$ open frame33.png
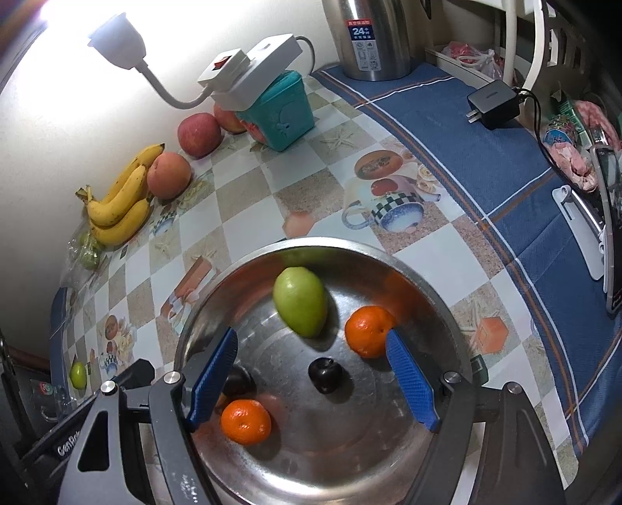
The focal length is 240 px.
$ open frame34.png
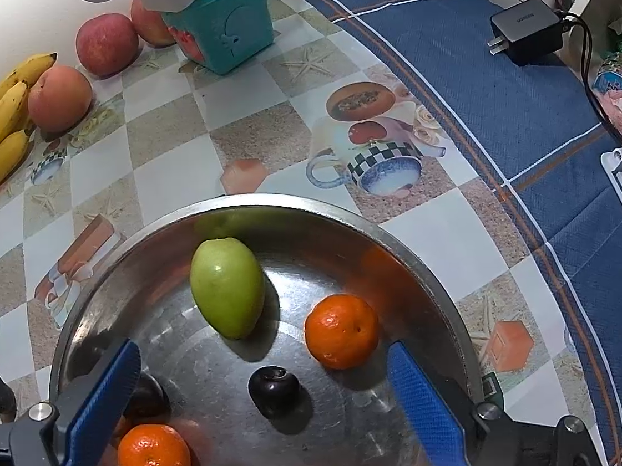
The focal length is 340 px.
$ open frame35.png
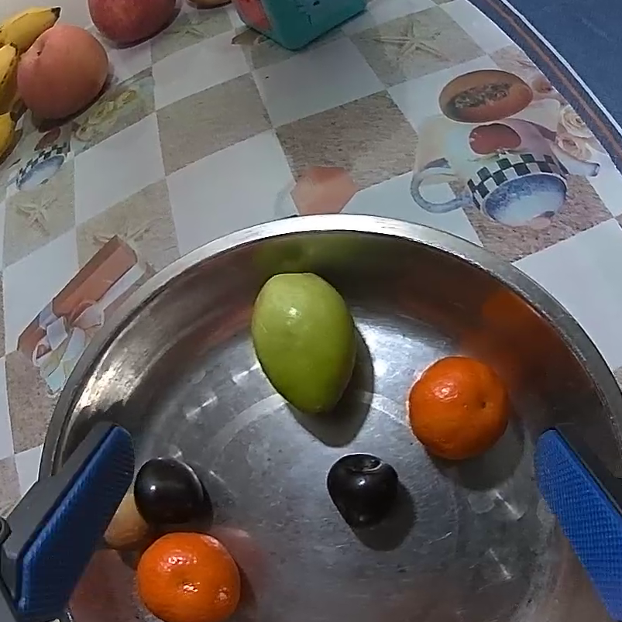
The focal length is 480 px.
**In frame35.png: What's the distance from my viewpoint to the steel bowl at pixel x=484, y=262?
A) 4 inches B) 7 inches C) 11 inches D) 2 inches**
B

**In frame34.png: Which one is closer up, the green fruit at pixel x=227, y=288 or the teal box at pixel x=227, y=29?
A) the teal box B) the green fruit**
B

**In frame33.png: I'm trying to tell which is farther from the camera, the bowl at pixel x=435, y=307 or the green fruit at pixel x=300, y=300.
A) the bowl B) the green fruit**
B

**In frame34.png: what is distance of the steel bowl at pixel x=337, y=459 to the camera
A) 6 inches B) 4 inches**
A

